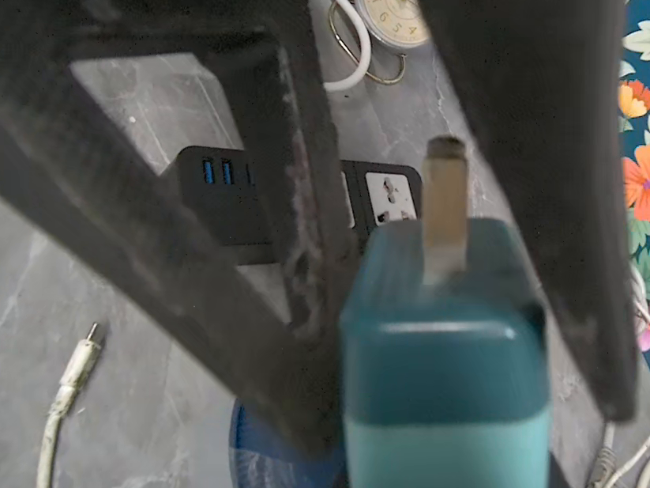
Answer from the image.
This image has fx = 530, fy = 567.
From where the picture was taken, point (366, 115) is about 40 cm away.
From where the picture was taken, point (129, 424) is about 26 cm away.
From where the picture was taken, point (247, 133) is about 9 cm away.
